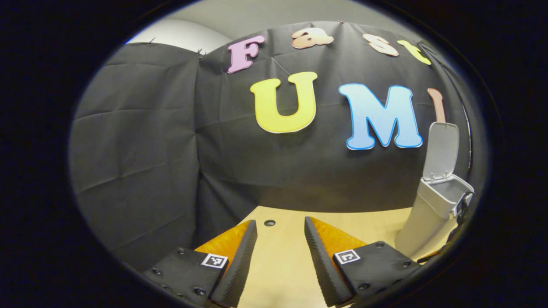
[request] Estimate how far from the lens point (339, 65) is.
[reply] around 0.503 m
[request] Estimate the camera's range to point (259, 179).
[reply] around 0.752 m
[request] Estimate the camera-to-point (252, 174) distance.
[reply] around 0.766 m
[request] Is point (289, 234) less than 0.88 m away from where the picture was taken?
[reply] yes
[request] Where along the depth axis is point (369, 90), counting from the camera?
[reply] around 0.469 m
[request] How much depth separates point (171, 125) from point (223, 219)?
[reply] around 0.212 m
